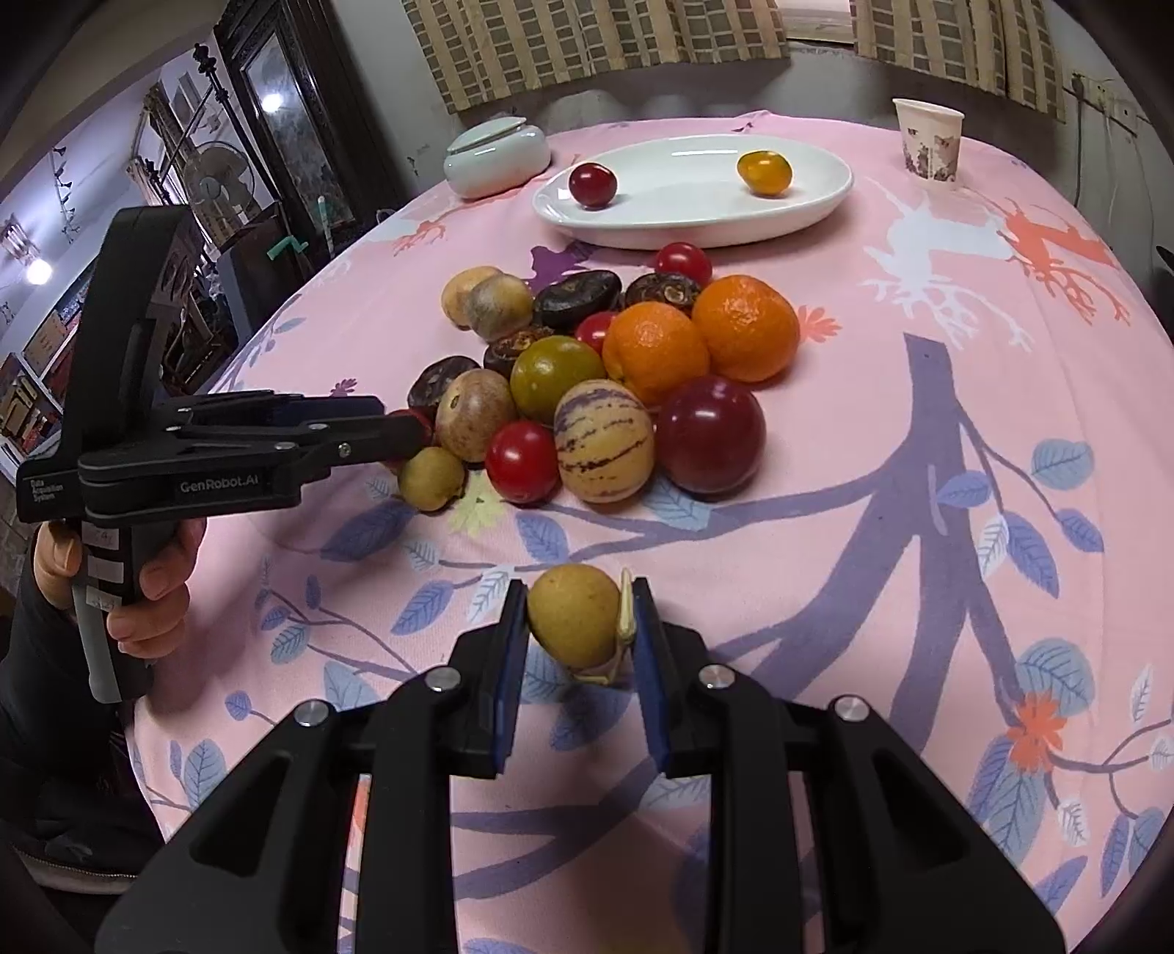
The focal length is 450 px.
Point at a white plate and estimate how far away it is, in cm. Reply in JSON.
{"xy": [682, 190], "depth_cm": 32.1}
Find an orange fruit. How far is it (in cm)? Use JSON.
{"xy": [748, 326], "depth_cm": 15.9}
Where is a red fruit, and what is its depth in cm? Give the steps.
Location: (711, 428)
Opposite edges: (711, 376), (711, 494)
Apparent size = 494 − 376 = 118 px
Physical size ≈ 3.9 cm
Distance from the camera = focal length × physical size ÷ apparent size = 450 × 3.9 ÷ 118 = 14.9 cm
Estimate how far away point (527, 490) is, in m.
0.17
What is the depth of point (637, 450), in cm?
14.4
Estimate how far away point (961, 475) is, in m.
0.13
